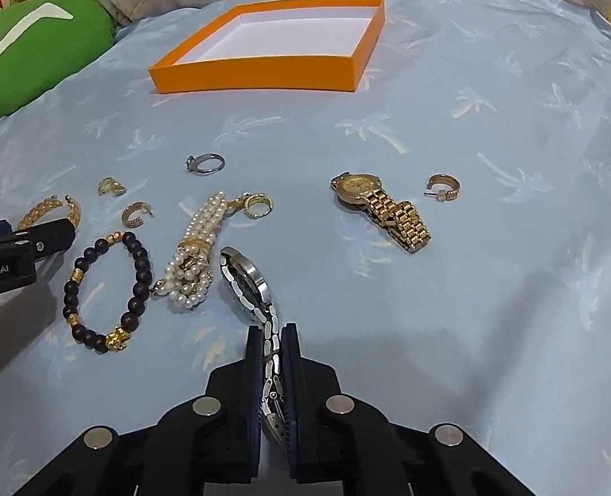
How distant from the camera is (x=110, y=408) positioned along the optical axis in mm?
116

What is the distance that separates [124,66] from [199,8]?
0.709 ft

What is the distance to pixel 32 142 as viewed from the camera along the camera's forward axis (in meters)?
0.31

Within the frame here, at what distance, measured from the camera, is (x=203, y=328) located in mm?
138

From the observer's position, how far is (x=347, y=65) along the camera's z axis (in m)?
0.24

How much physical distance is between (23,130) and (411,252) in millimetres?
509

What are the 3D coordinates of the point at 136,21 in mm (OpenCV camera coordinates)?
(-326, -459, 534)

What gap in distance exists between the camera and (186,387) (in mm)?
121

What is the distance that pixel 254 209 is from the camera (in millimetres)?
181

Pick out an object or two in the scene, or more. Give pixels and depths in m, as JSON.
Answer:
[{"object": "orange box", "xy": [265, 75], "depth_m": 0.267}, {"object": "silver watch", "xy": [244, 276], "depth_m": 0.135}]

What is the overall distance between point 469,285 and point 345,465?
0.325 feet

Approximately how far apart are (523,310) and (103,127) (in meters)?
0.36

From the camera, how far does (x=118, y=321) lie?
0.14 meters

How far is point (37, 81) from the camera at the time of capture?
1.449 ft

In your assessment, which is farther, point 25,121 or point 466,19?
point 25,121

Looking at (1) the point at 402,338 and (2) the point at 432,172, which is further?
(2) the point at 432,172

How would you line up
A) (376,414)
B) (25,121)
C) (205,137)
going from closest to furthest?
1. (376,414)
2. (205,137)
3. (25,121)

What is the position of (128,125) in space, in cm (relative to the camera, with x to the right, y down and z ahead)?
(-16.0, -11.3, 27.7)
